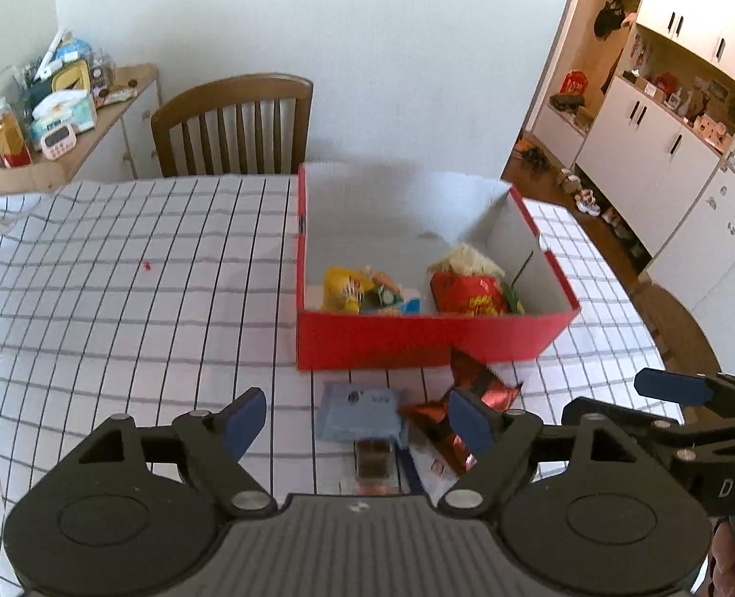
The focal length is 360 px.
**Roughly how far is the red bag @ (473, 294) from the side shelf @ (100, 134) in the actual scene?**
31.1 inches

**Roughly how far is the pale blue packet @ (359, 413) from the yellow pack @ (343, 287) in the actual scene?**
4.9 inches

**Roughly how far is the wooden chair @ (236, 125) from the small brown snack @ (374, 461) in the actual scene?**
36.4 inches

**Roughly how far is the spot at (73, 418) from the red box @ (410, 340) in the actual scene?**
13.9 inches

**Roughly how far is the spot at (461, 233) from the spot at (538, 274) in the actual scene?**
5.7 inches

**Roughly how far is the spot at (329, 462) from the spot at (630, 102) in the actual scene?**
101.1 inches

